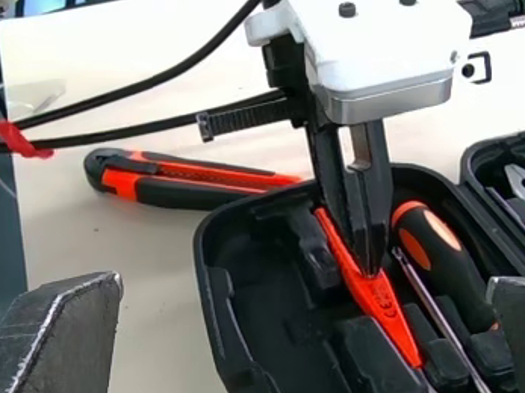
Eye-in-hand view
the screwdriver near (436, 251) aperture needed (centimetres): 2
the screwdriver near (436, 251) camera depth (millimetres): 283
